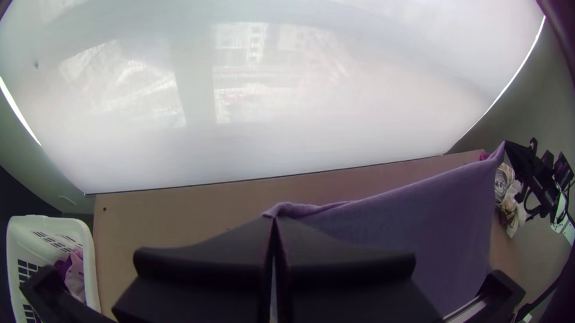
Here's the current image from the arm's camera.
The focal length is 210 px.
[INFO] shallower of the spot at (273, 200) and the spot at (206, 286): the spot at (206, 286)
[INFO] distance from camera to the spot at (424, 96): 21.3 inches
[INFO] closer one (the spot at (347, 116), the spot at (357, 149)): the spot at (347, 116)
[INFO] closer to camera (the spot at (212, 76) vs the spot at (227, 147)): the spot at (212, 76)
